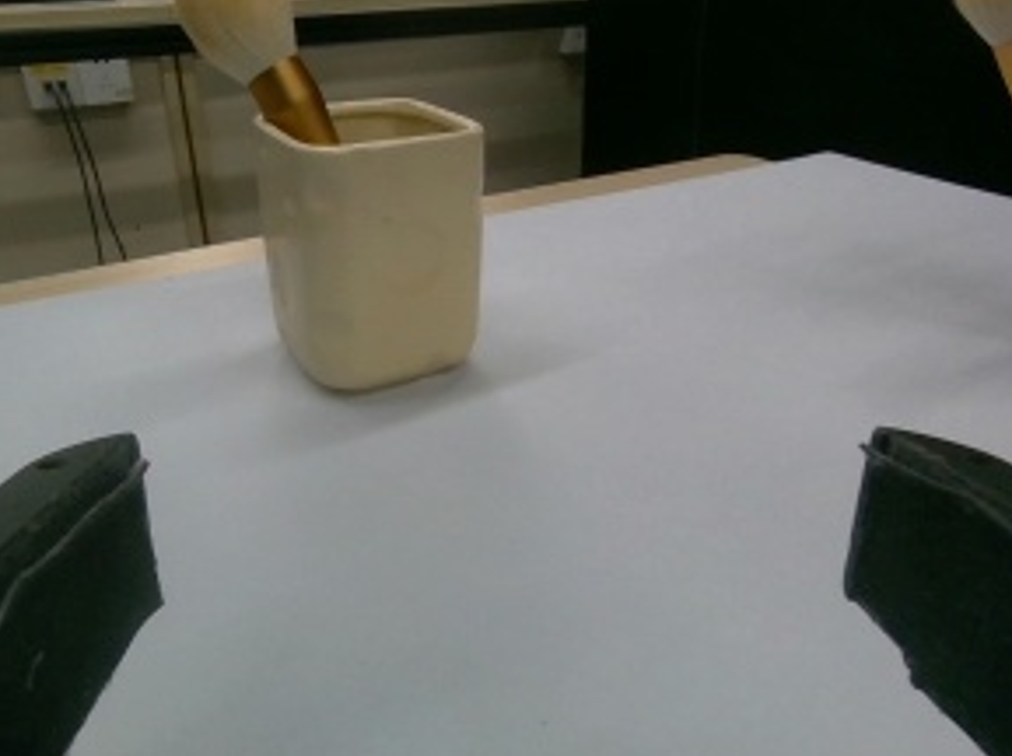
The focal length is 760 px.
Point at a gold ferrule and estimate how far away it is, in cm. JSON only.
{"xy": [285, 92], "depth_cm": 30.9}
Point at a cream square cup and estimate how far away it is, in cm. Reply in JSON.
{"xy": [369, 201], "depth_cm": 29.2}
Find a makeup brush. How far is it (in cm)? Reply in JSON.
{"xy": [246, 57], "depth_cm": 30.0}
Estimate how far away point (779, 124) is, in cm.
136.1
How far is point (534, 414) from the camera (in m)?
0.328
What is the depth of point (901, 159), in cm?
119.0
